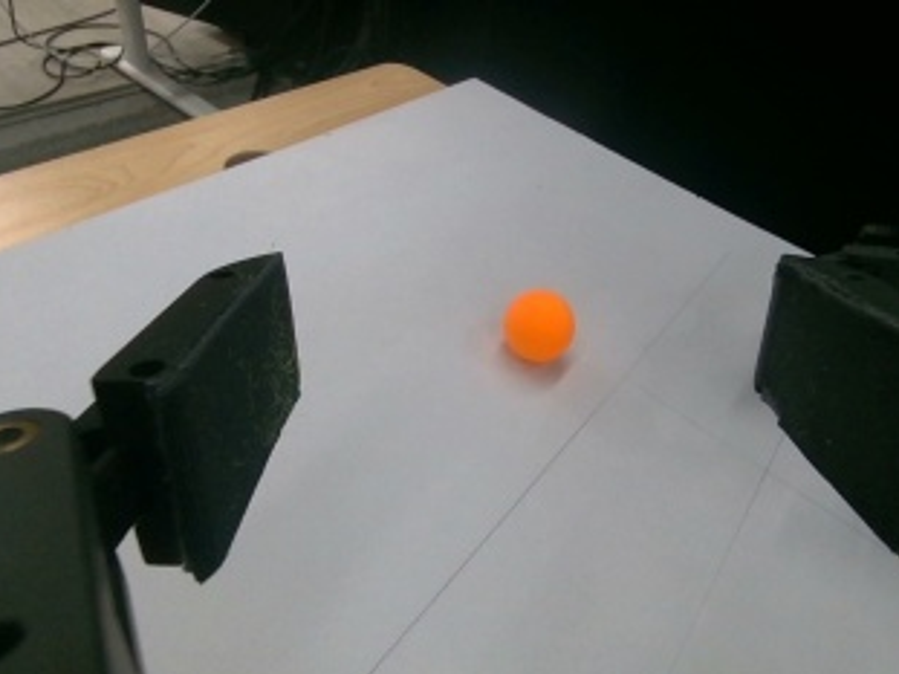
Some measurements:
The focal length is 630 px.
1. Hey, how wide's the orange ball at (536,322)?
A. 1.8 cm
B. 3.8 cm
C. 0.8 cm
B. 3.8 cm
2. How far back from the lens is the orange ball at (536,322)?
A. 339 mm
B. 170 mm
A. 339 mm
